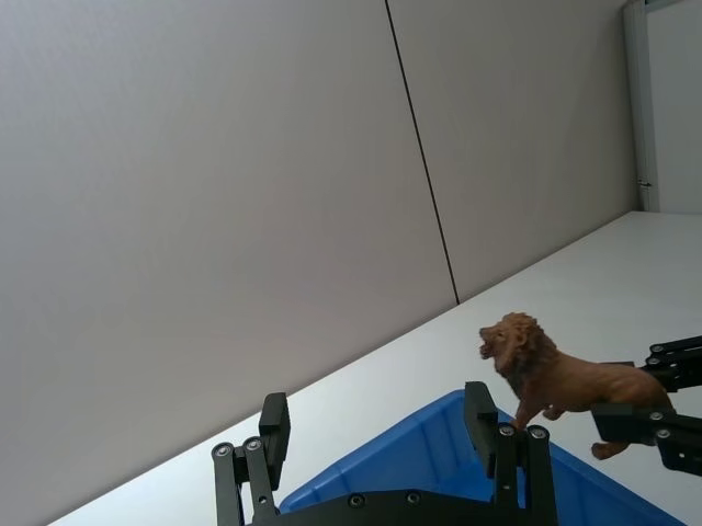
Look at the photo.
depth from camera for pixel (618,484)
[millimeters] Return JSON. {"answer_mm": 243}
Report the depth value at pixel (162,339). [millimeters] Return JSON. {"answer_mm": 469}
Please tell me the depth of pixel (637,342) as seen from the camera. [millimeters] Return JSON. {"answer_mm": 458}
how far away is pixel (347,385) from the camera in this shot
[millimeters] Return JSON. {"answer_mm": 531}
